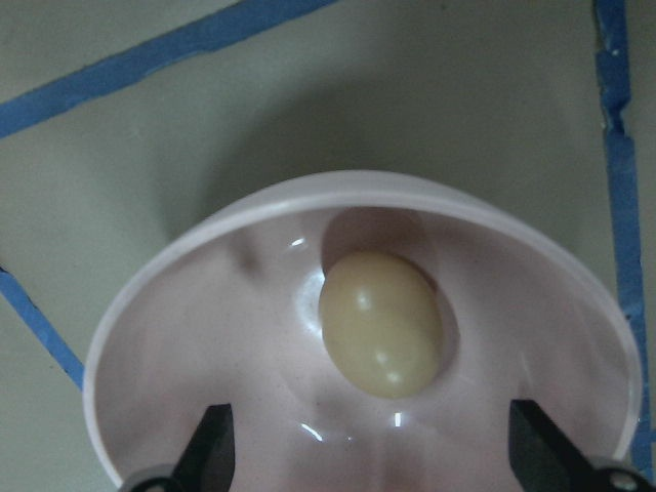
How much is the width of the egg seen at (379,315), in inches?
1.6 in

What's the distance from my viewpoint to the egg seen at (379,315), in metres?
0.159 m

